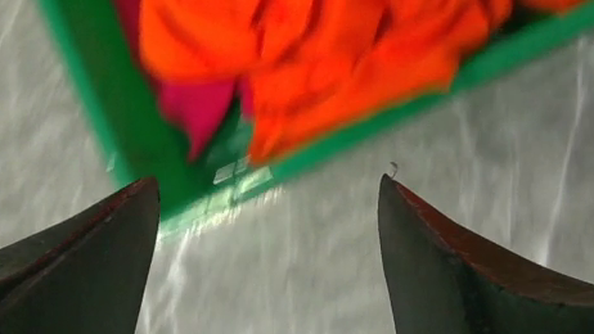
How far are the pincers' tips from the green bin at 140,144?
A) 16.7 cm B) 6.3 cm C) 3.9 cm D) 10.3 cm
A
